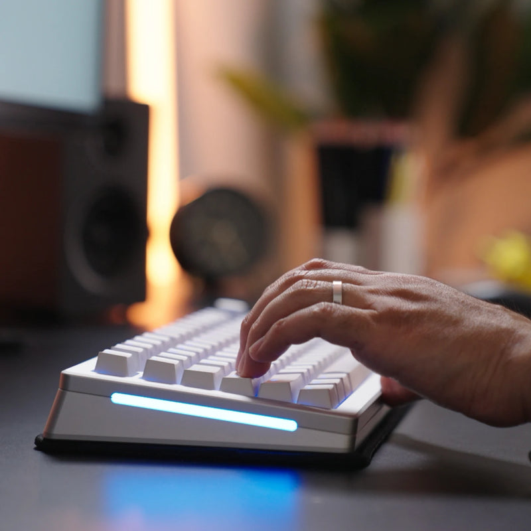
1. How far off is the keyboard mat located at column 229, row 454 from the round black object located at column 219, row 234? Give it in centimeters.
63.5 centimetres
2. Which one is closer up, the round black object located at column 219, row 234 or the mechanical keyboard?
the mechanical keyboard
3. Tell me if the round black object located at column 219, row 234 is wider than 6 centimetres. (Y/N)
Y
4. What depth does the camera see the keyboard mat at? Give it in centimeters.
48.3 centimetres
5. Camera distance of the white keycap located at column 282, row 387? Give it in centimeters.
49.1 centimetres
